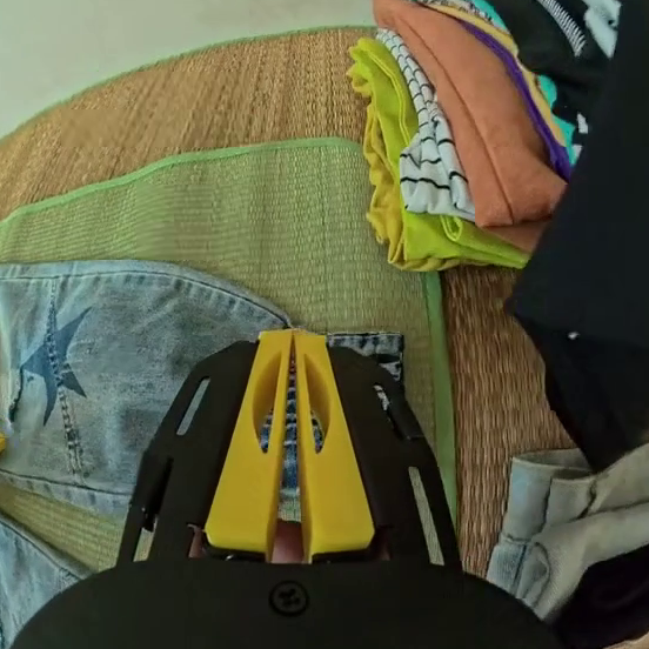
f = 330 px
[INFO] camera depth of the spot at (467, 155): 165 mm
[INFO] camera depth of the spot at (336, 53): 370 mm
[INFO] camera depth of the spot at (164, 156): 328 mm
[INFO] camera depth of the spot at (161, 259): 276 mm
